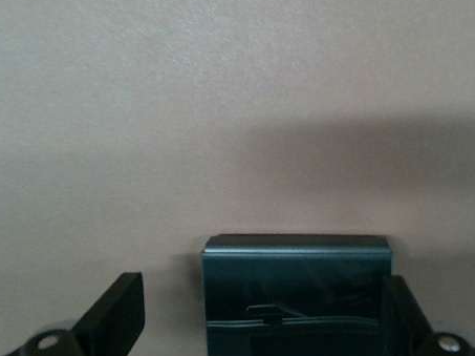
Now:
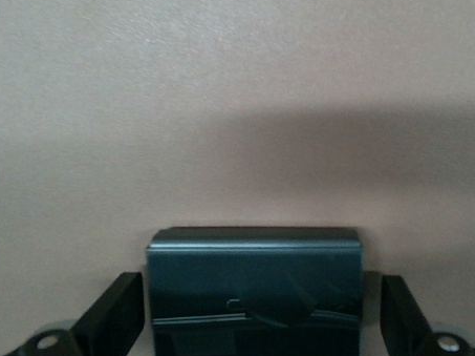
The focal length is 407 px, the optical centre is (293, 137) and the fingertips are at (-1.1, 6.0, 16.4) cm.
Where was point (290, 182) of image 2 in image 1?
[319, 190]
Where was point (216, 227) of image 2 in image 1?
[260, 234]
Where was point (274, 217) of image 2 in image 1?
[311, 225]
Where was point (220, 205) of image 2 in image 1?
[260, 213]
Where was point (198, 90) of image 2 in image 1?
[221, 100]
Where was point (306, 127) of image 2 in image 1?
[330, 137]
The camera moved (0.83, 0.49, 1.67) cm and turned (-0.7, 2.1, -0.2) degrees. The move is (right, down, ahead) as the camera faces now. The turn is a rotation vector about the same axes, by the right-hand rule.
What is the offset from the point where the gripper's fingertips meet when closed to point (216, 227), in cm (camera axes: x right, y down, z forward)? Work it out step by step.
Match in image 1: (260, 234)
Lens distortion: small
Corrected for the turn = (260, 234) rotated by (0.7, -2.1, 0.2) degrees = (245, 229)
Disparity in x = 245 − 216 = 29 px
Pixels from centre = 245 − 293 = -48 px
Depth = (focal length × move right − pixels from centre × move ahead) ÷ disparity = (407 × 0.83 − (-48) × 1.67) ÷ 29 = (337.81 − (-80.16)) ÷ 29 = 417.97 ÷ 29 = 14.4 cm
Right of the camera = (x − centre x) × depth ÷ focal length = (216 − 293) × 14.4 ÷ 407 = -2.7 cm
Down from the camera = (y − centre y) × depth ÷ focal length = (227 − 137) × 14.4 ÷ 407 = 3.2 cm
From the fingertips = (right, down, depth) − fingertips = (-2.7, 3.2, 14.4) − (-1.1, 6.0, 16.4) = (-1.6, -2.8, -2.0) cm
Would the fingertips close on that exact spot? no
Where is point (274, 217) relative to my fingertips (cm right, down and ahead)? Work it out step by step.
Match in image 1: (311, 225)
Lens distortion: small
Corrected for the turn = (311, 225) rotated by (0.7, -2.1, 0.2) degrees = (296, 220)
Disparity in x = 296 − 274 = 22 px
Pixels from centre = 296 − 293 = 3 px
Depth = (focal length × move right − pixels from centre × move ahead) ÷ disparity = (407 × 0.83 − 3 × 1.67) ÷ 22 = (337.81 − 5.01) ÷ 22 = 332.8 ÷ 22 = 15.1 cm
Right of the camera = (x − centre x) × depth ÷ focal length = (274 − 293) × 15.1 ÷ 407 = -0.7 cm
Down from the camera = (y − centre y) × depth ÷ focal length = (217 − 137) × 15.1 ÷ 407 = 3.0 cm
From the fingertips = (right, down, depth) − fingertips = (-0.7, 3.0, 15.1) − (-1.1, 6.0, 16.4) = (0.4, -3.0, -1.3) cm
Would the fingertips close on that exact spot? no
